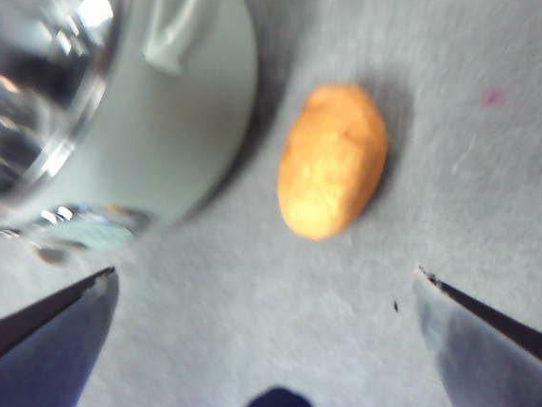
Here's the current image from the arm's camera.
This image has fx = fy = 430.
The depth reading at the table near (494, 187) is 238 mm.
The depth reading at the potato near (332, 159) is 233 mm.
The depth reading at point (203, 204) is 345 mm.
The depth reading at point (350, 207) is 238 mm.
